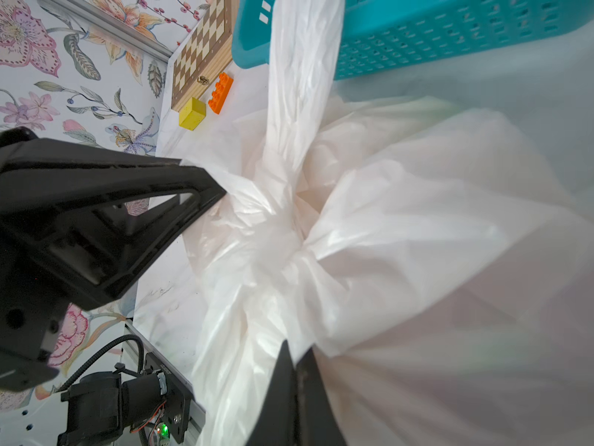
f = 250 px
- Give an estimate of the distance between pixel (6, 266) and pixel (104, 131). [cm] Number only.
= 74.6
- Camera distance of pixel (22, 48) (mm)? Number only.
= 540
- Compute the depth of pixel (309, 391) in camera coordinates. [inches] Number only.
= 2.7
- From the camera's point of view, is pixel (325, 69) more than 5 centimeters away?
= Yes
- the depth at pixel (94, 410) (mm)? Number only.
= 363
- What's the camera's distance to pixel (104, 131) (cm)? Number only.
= 65.6
